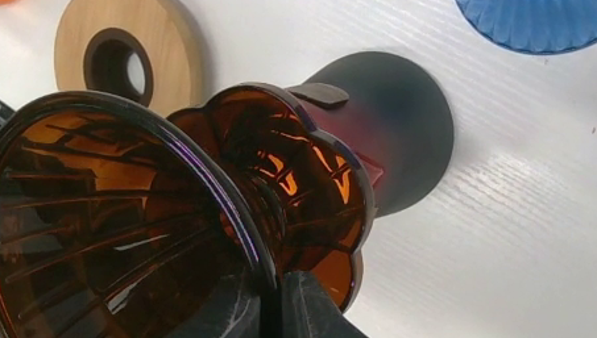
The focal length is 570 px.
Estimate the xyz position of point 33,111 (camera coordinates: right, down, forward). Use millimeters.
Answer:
(-72, -16, 153)

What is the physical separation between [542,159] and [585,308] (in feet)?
0.27

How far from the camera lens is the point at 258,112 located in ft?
0.65

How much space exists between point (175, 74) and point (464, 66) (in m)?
0.17

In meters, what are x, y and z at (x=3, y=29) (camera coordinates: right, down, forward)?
(-0.239, -0.113, 0.457)

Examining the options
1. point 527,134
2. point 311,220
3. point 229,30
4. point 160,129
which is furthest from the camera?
point 229,30

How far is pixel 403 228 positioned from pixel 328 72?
3.95 inches

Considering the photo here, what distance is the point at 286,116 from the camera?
19.5 cm

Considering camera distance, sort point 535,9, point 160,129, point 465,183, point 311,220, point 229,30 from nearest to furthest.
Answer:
point 160,129 < point 311,220 < point 535,9 < point 465,183 < point 229,30

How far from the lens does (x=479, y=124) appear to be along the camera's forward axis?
301mm

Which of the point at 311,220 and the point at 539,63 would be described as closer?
the point at 311,220

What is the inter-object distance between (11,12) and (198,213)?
0.34 metres

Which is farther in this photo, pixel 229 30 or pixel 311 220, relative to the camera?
pixel 229 30

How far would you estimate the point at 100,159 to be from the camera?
0.18m

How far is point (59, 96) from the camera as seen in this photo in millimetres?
147

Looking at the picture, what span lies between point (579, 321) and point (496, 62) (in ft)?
0.47

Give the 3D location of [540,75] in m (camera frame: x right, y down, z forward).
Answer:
(0.118, -0.045, 0.282)

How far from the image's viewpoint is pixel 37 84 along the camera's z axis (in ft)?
1.49

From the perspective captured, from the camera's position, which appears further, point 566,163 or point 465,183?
point 465,183

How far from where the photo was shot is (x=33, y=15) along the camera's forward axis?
436 millimetres

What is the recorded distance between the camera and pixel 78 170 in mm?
178

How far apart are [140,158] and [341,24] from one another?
0.17m

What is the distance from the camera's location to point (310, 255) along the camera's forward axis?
17.6 cm
